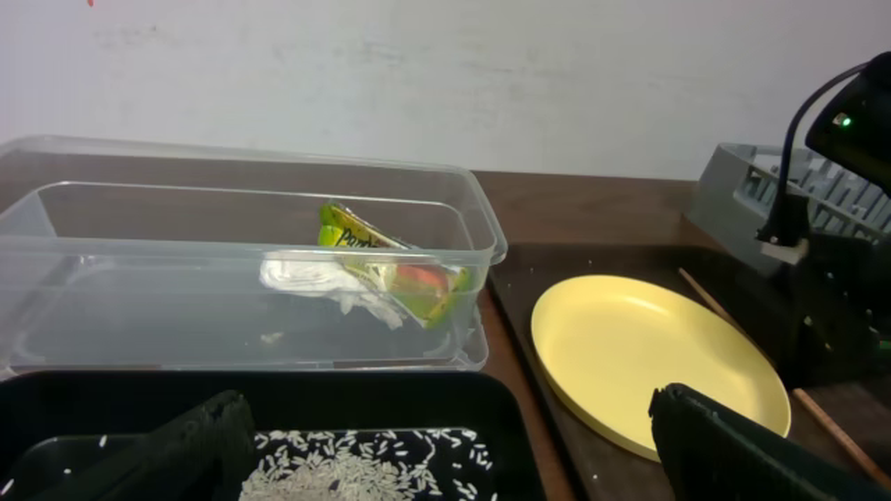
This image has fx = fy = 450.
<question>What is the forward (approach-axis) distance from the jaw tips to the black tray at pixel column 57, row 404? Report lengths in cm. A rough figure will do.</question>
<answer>10cm</answer>
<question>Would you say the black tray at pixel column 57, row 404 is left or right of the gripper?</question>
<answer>left</answer>
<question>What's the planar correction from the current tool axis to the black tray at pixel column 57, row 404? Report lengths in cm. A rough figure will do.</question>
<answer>left 20cm; down 10cm</answer>
